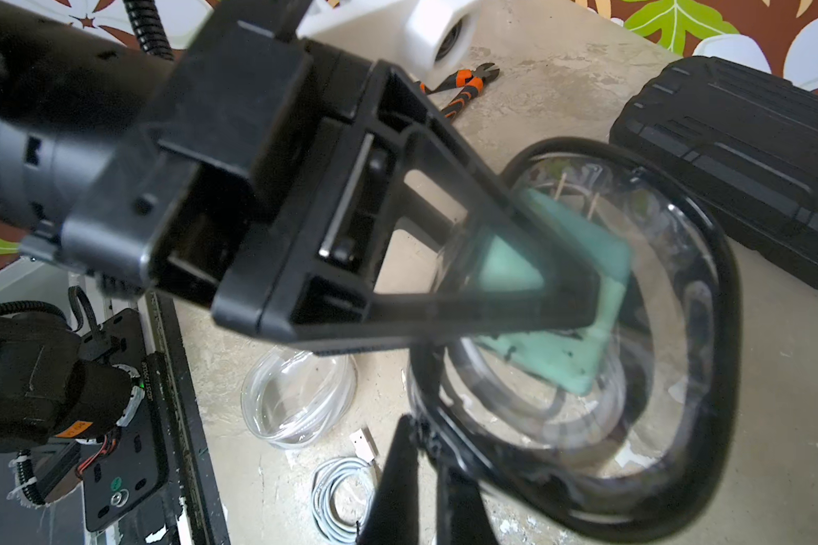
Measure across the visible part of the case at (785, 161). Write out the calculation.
Physical size ≈ 14.4 cm
Edges: (749, 247), (814, 94)
Size in the image = √((814 − 749)² + (247 − 94)²) = 166 px
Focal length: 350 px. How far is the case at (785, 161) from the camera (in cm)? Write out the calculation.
Depth = focal length × physical size / size in the image = 350 × 14.4 / 166 = 30.4 cm
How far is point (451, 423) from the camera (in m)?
0.09
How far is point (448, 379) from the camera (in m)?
0.09
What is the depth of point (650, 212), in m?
0.11
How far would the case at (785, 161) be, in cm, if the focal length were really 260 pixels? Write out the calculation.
Depth = focal length × physical size / size in the image = 260 × 14.4 / 166 = 22.6 cm
